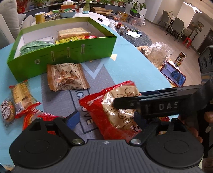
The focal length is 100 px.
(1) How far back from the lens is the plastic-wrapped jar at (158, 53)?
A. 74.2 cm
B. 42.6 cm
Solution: B. 42.6 cm
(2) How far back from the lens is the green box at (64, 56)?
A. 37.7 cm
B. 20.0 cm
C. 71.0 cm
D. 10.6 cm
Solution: B. 20.0 cm
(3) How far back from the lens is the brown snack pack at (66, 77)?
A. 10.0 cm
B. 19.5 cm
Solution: B. 19.5 cm
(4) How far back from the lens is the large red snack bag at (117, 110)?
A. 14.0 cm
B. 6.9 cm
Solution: A. 14.0 cm
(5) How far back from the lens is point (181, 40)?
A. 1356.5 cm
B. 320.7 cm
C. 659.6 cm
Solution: B. 320.7 cm
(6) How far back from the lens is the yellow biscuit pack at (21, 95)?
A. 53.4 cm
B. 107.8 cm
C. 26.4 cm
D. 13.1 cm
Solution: D. 13.1 cm
